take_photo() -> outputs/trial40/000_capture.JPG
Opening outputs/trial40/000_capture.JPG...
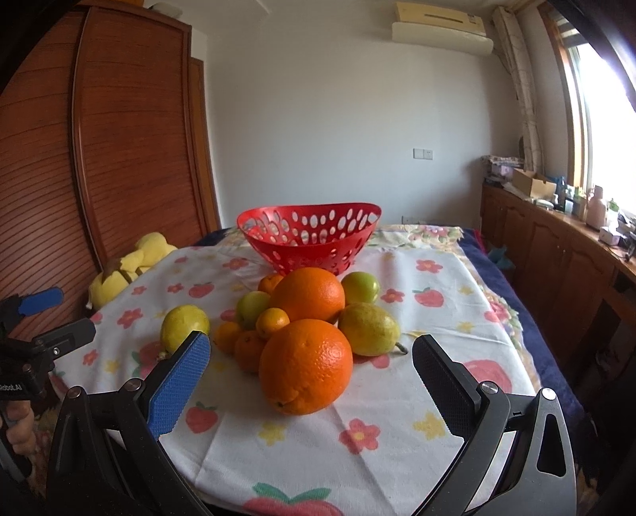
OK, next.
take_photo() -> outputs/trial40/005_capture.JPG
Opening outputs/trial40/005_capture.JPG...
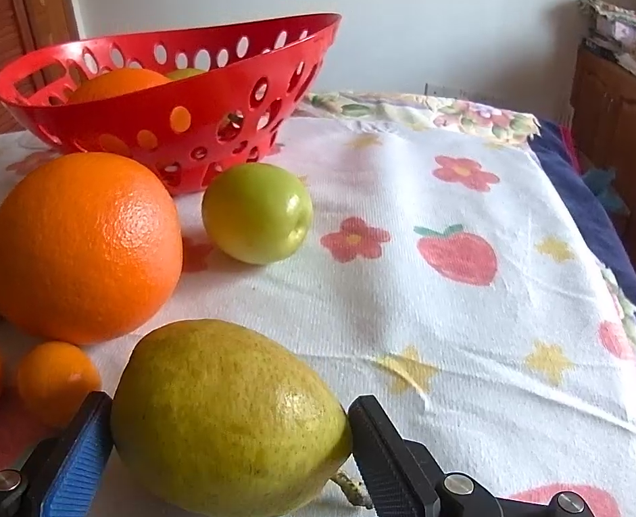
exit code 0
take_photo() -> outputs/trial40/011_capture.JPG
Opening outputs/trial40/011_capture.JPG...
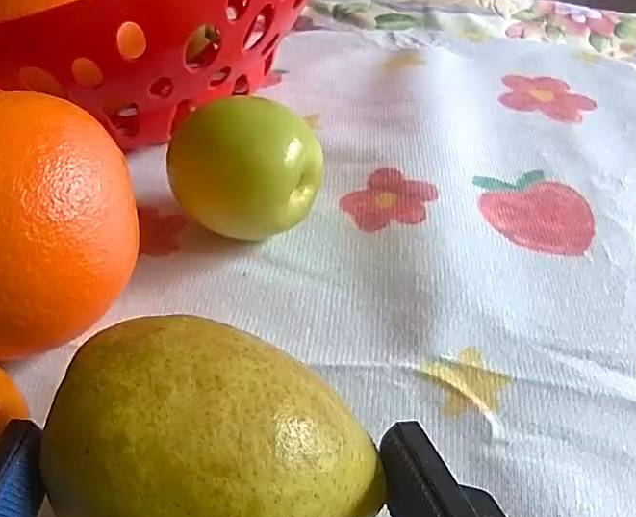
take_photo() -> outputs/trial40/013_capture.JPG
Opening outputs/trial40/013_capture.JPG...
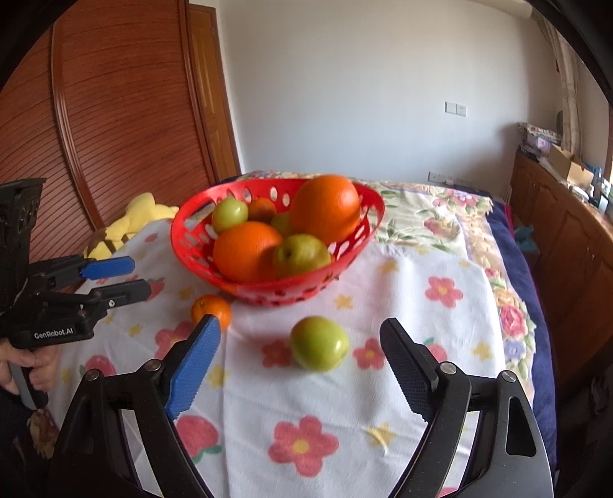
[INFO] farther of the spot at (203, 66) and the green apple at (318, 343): the spot at (203, 66)
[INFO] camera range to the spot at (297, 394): 0.6 feet
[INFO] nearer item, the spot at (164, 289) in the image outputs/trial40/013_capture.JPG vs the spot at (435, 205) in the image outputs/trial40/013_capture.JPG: the spot at (164, 289) in the image outputs/trial40/013_capture.JPG
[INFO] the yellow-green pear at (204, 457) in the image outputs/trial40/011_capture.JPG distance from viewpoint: 0.3 feet
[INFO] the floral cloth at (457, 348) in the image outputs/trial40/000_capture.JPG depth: 0.8 feet
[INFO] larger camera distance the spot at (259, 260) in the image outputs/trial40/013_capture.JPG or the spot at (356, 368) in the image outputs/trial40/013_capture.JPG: the spot at (259, 260) in the image outputs/trial40/013_capture.JPG
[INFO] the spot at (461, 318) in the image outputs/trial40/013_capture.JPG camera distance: 0.7 feet
